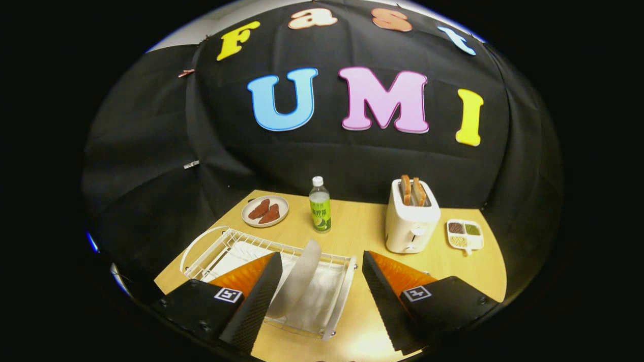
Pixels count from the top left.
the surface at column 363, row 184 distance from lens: 71 centimetres
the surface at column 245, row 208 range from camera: 64 centimetres
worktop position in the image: column 361, row 226
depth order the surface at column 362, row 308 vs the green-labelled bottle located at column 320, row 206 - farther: The green-labelled bottle located at column 320, row 206
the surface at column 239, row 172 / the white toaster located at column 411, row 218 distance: 83 centimetres
